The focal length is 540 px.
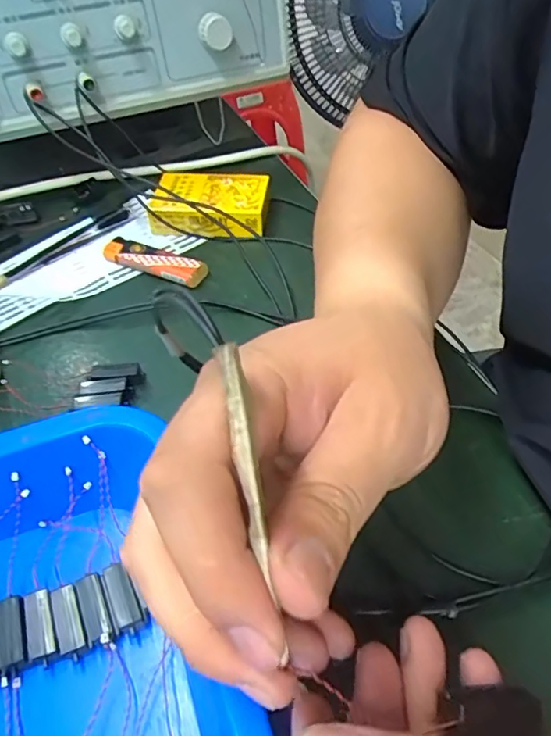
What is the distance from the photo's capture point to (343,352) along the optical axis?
0.173m

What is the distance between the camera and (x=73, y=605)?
0.220 m

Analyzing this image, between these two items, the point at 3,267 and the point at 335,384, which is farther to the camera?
the point at 3,267

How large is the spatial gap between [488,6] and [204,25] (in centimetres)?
22.1

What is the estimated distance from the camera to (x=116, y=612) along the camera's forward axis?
218mm

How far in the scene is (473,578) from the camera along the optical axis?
0.773ft

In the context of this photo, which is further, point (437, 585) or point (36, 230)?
point (36, 230)

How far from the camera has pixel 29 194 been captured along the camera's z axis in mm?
442

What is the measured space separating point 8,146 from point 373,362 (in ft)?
1.265

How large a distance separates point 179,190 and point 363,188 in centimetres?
17.2

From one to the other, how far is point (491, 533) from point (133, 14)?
16.29 inches

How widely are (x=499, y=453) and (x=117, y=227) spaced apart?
0.327 meters

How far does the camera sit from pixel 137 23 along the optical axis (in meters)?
0.392

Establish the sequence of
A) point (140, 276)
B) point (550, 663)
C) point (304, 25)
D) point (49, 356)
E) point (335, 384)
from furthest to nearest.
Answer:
point (304, 25), point (140, 276), point (49, 356), point (550, 663), point (335, 384)

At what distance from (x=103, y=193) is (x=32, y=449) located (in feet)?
0.990

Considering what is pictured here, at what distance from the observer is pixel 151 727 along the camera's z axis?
0.198 metres

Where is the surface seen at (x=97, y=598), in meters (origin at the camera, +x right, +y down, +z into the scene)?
(-0.074, 0.095, 0.222)

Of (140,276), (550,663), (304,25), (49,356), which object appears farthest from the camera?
(304,25)

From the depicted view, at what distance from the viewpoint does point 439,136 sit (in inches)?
13.05

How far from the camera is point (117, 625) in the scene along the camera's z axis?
0.215 meters

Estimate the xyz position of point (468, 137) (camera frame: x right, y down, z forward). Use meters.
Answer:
(0.115, -0.136, 0.318)

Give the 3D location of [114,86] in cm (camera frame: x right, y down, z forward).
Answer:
(-12.3, -21.6, 41.0)
